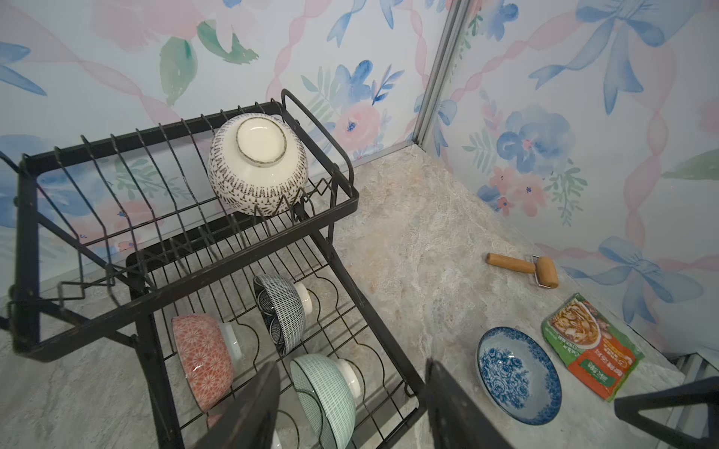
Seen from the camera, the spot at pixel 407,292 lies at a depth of 18.8 inches.
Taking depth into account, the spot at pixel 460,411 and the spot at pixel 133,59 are 19.2 inches apart.
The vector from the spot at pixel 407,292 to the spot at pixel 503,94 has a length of 18.7 inches.
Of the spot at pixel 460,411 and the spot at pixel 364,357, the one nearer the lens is the spot at pixel 460,411.
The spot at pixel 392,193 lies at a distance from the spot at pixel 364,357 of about 14.3 inches.
